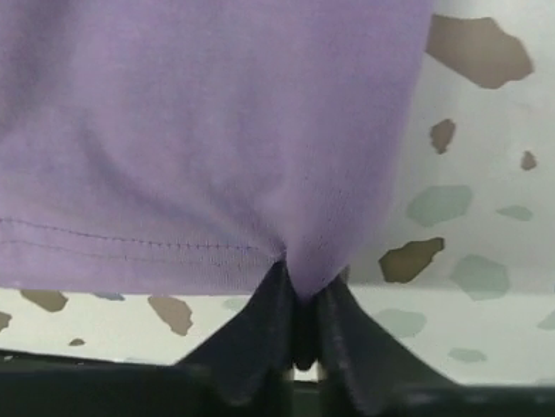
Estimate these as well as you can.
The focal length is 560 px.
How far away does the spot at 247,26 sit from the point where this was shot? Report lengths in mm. 105 millimetres
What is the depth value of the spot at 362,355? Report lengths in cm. 8.3 centimetres
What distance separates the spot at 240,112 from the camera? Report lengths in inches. 4.6 inches
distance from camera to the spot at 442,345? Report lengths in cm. 16.5 centimetres
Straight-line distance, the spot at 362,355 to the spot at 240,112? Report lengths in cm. 5.7 centimetres
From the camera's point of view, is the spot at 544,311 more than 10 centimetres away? yes
